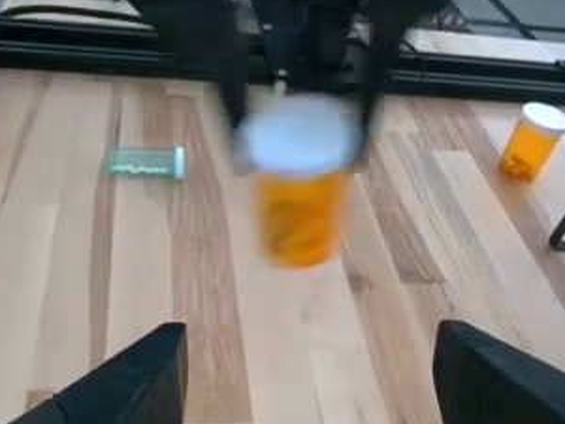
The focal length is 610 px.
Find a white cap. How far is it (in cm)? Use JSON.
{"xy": [300, 138], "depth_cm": 24.8}
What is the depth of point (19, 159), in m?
0.52
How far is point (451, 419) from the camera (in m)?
0.10
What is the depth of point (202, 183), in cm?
52.9
